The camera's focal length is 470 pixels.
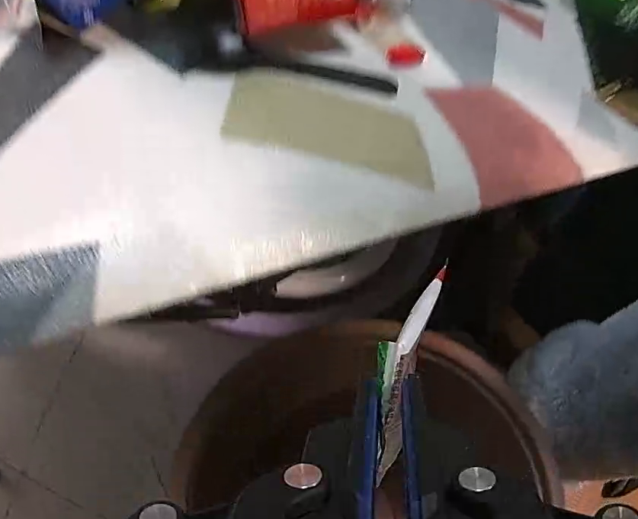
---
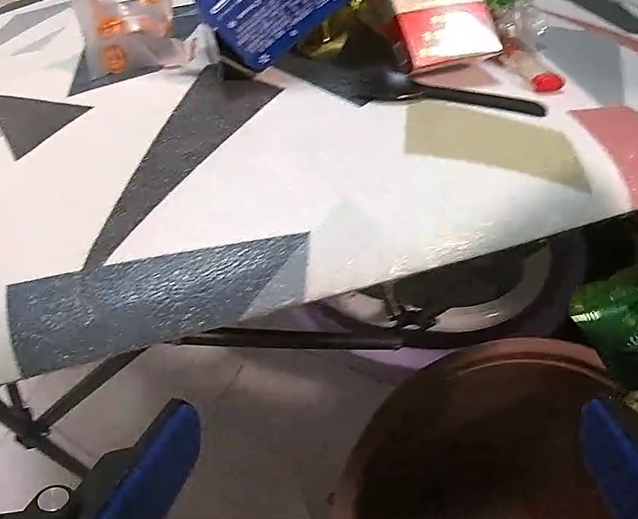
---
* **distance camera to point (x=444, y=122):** 21.0 cm
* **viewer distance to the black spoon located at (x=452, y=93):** 22.4 cm
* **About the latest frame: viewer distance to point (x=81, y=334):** 14.5 cm
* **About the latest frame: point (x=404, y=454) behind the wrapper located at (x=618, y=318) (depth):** 18.3 cm
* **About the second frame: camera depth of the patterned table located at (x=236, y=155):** 19.7 cm
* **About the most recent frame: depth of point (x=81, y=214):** 17.7 cm
